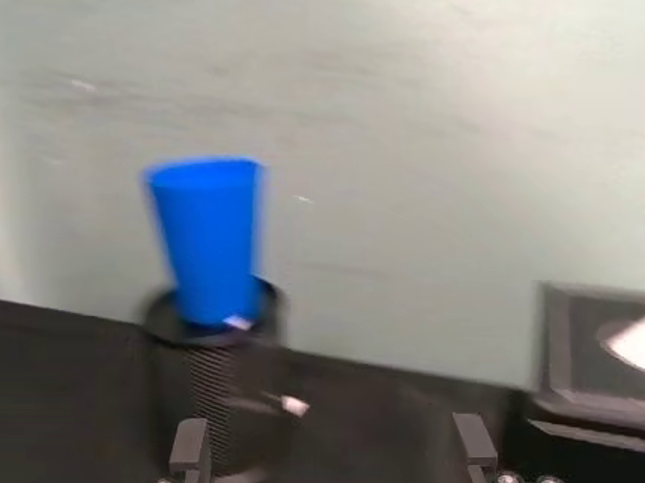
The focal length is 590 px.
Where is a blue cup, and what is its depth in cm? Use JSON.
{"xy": [205, 197], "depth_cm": 29.0}
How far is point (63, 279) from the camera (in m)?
0.97
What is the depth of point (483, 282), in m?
0.67
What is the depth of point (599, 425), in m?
0.24
